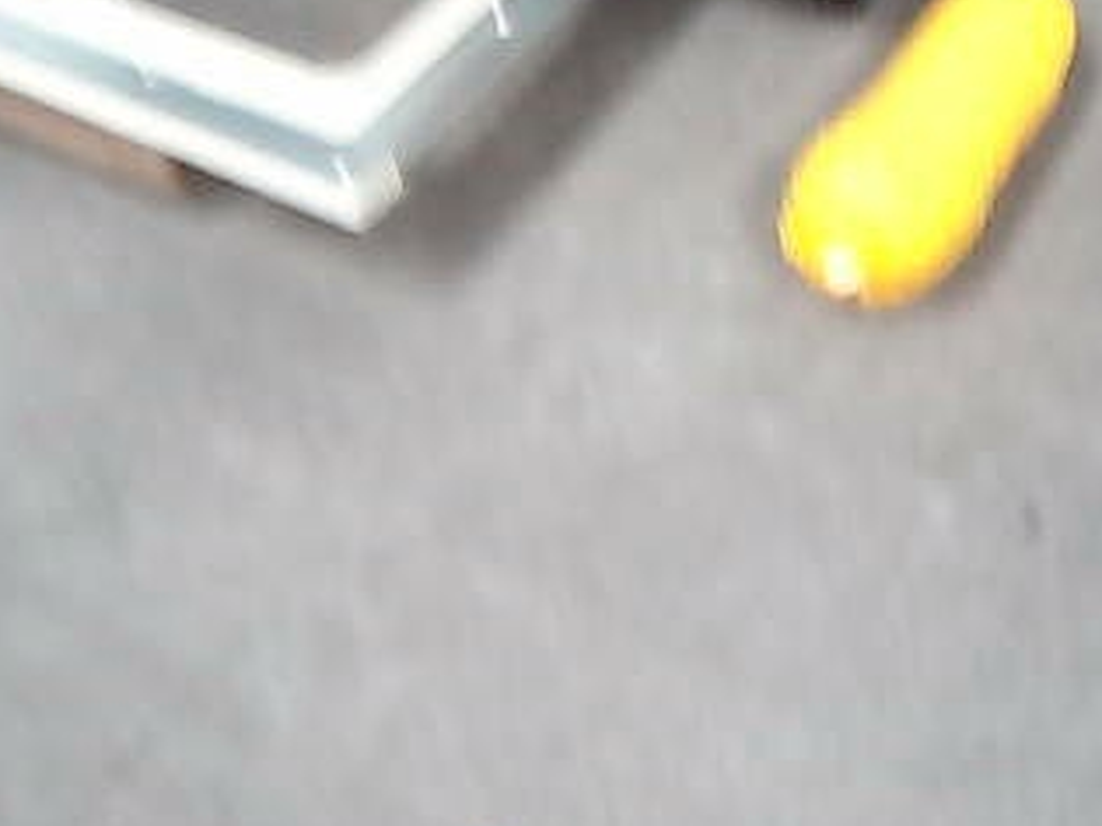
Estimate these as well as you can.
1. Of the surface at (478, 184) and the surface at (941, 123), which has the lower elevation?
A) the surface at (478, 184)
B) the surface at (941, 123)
A
